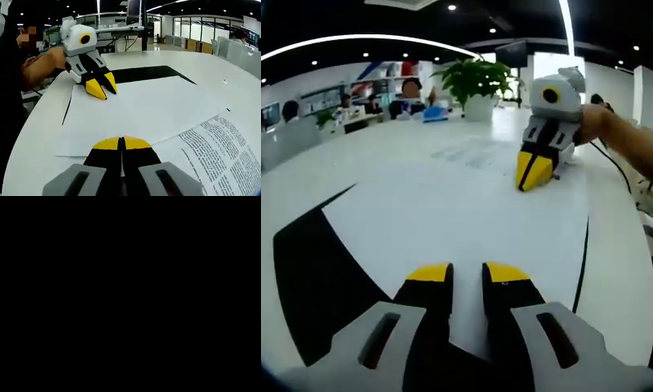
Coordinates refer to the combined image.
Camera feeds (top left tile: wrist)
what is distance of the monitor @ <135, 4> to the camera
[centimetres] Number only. 43.5
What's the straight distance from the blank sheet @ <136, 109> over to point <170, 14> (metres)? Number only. 7.171
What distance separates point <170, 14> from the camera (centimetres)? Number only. 485.4
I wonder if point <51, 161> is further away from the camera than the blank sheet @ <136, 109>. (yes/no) no
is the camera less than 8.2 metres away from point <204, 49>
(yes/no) yes
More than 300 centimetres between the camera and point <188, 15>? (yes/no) yes
